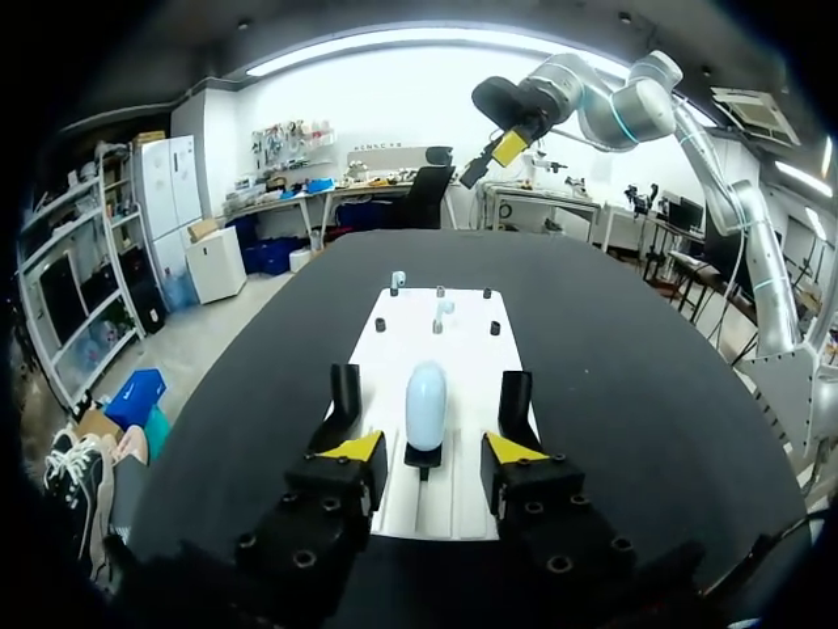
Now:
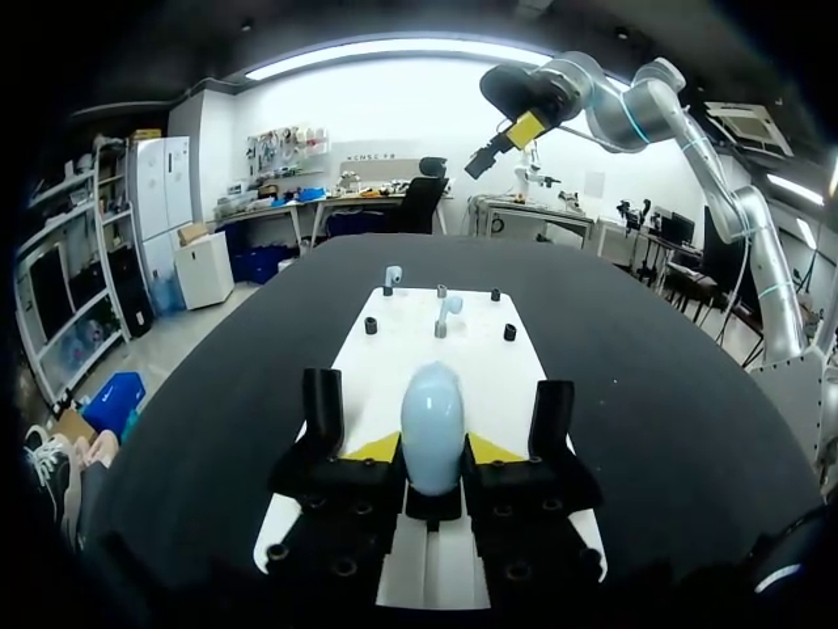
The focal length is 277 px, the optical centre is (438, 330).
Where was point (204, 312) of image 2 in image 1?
[218, 305]
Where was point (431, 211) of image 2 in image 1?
[439, 198]
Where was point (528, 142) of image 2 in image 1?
[513, 158]
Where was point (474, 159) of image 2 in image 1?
[468, 169]
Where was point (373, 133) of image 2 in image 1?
[378, 122]
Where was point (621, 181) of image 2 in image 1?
[628, 165]
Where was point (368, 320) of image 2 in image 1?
[378, 320]
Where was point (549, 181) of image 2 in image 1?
[555, 166]
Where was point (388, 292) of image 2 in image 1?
[394, 293]
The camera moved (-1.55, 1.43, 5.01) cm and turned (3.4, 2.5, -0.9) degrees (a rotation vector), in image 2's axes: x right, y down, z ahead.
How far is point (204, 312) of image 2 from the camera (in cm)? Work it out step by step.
Same point in image 1: (218, 305)
Lens distortion: too large to triangulate
Depth by eye ≈ 182.3 cm
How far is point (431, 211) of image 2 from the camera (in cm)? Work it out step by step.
Same point in image 1: (439, 198)
Lens distortion: too large to triangulate
Depth by eye ≈ 200.3 cm
